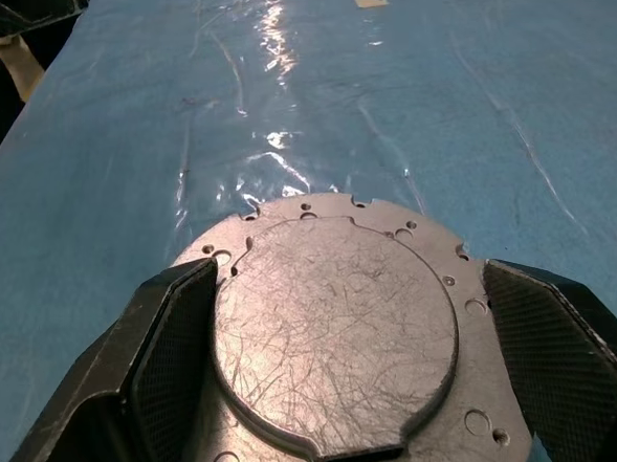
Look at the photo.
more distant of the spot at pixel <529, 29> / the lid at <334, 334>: The spot at pixel <529, 29>
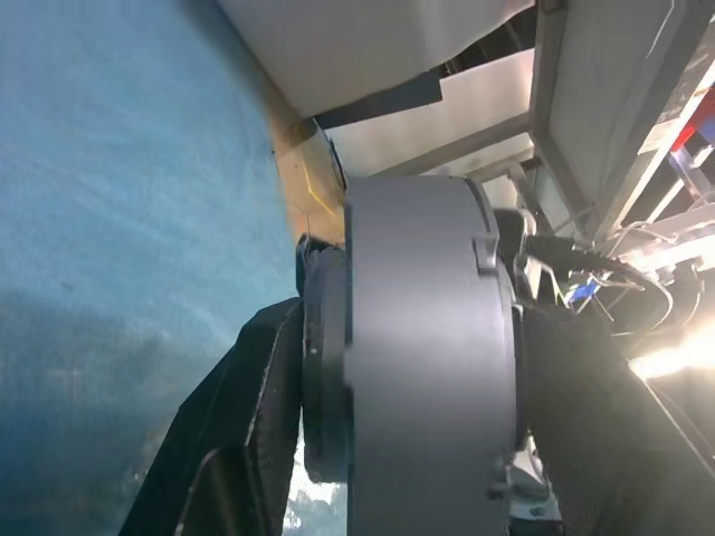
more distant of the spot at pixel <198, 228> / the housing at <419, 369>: The spot at pixel <198, 228>
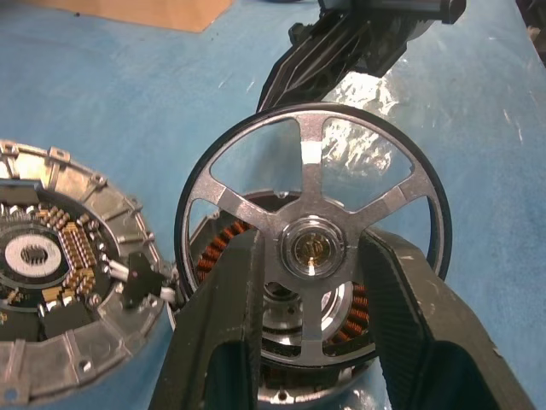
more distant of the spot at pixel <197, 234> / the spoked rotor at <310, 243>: The spot at pixel <197, 234>
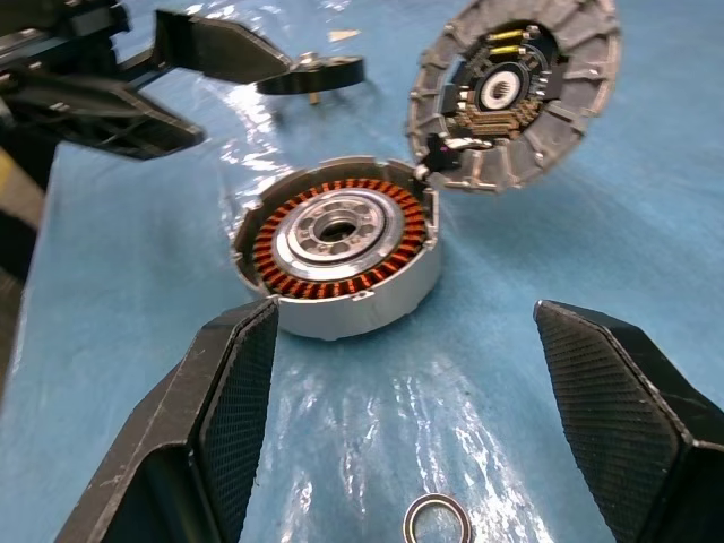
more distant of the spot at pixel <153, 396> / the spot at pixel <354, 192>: The spot at pixel <354, 192>
